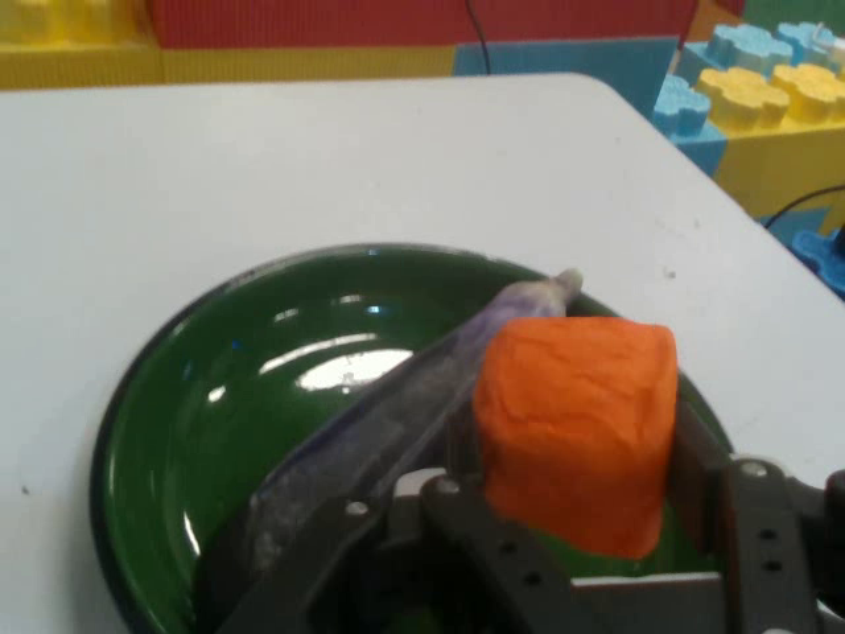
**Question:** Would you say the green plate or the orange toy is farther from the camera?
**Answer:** The green plate.

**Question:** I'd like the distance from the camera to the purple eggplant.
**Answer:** 270 millimetres.

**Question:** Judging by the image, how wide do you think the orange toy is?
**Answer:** 41 millimetres.

